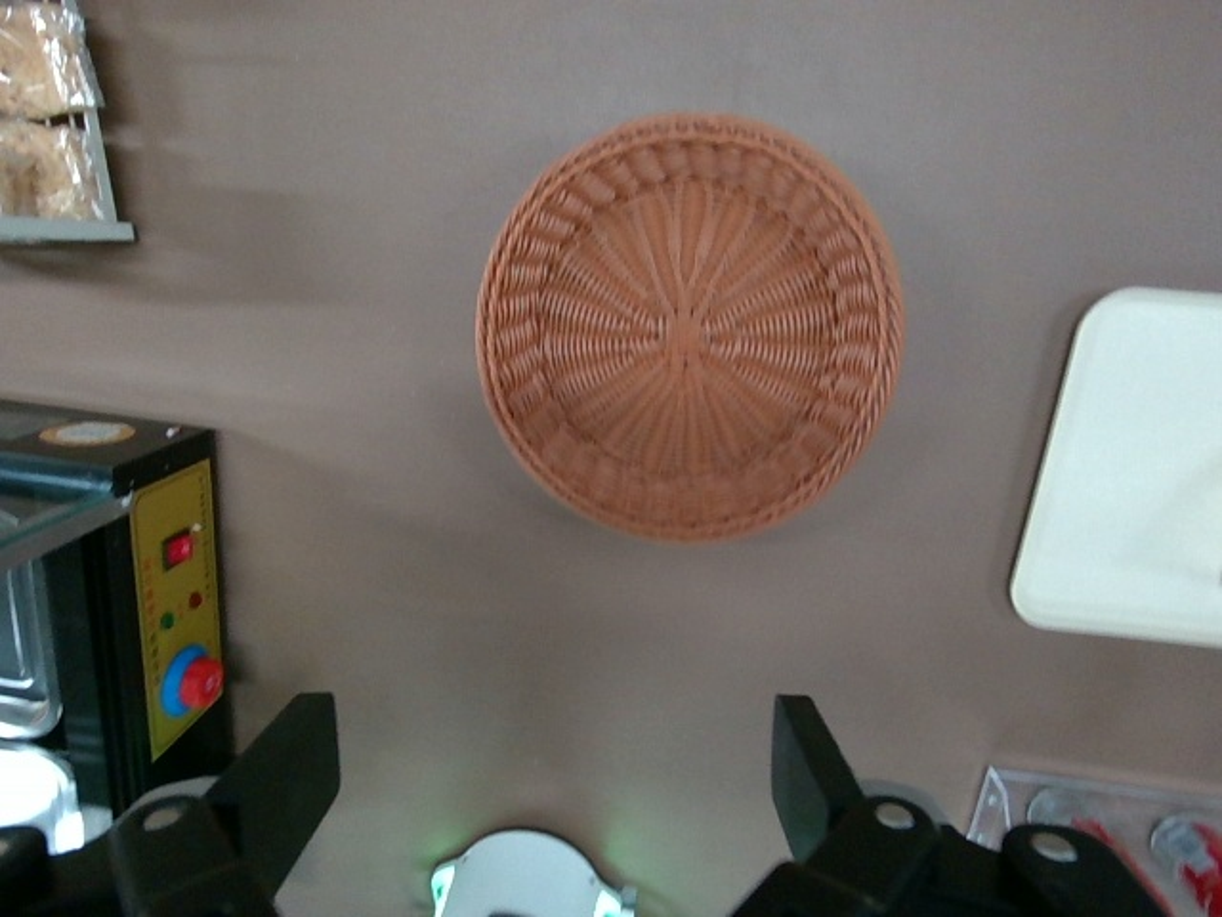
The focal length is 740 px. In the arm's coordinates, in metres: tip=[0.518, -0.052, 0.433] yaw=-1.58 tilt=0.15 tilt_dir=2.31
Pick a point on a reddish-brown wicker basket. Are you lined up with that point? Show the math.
Reddish-brown wicker basket: pixel (688, 325)
Spot straight below the gripper: (654, 393)
Error right in the image ~ 0.025 m
Error up in the image ~ 0.050 m
Image right, in the arm's axes = (cos(yaw), sin(yaw)) = (cos(-1.58), sin(-1.58)) = (-0.009, -1.000)
Image up, in the arm's axes = (-sin(yaw), cos(yaw)) = (1.000, -0.009)
Move = error right * image right + error up * image up = 0.025 * (-0.009, -1.000) + 0.050 * (1.000, -0.009) = (0.050, -0.025) m
New position = tip + move = (0.518, -0.052) + (0.050, -0.025) = (0.568, -0.077) m
Length of the move = sqrt(0.050**2 + (-0.025)**2) = 0.056 m
Lined up (within 0.02 m)? 0.056 >= 0.02, so no
